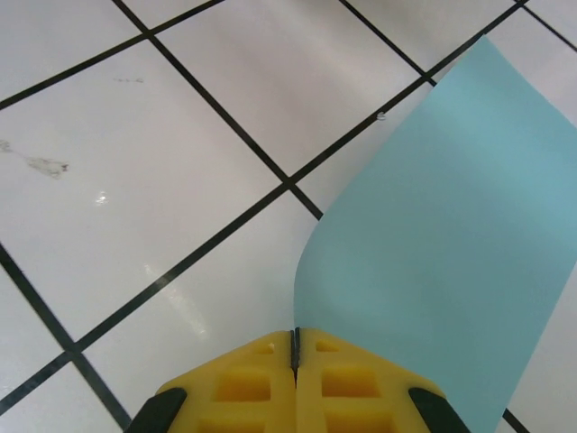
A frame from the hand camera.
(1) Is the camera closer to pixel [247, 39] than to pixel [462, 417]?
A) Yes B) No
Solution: B
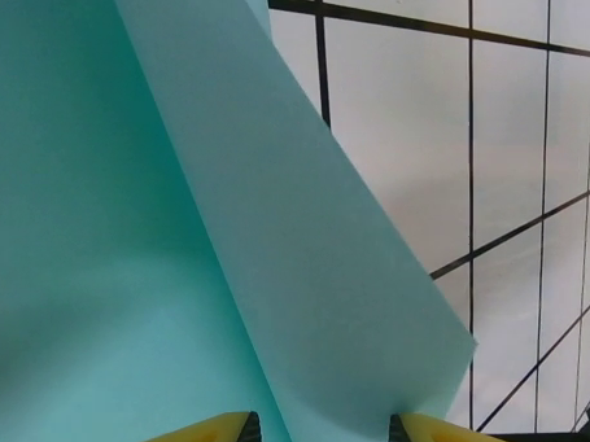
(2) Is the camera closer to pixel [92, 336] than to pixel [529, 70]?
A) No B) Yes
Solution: B
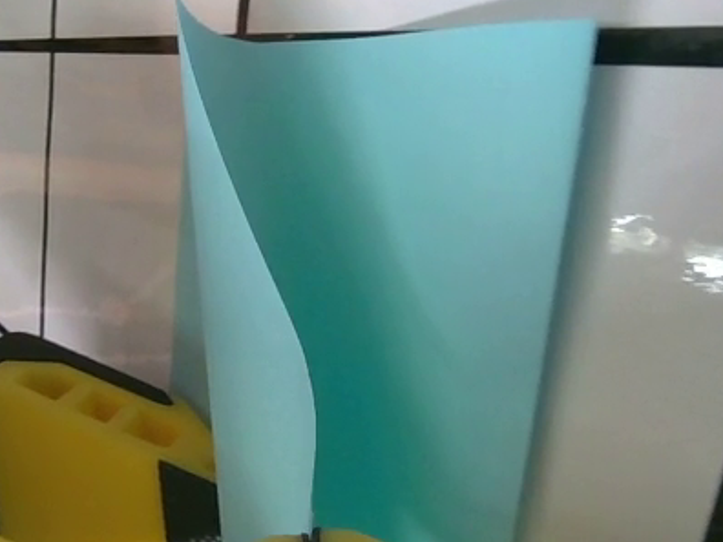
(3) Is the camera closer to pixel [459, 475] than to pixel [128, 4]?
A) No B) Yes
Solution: B
